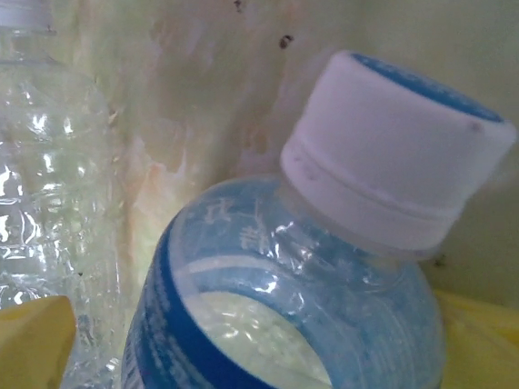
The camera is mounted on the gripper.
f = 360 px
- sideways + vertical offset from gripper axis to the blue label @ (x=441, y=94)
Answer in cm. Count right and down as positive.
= 4.3, -5.6
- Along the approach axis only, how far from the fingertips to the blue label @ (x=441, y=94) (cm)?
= 0.6
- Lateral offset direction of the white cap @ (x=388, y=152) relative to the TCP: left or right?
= right
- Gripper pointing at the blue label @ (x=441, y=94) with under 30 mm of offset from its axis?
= nope
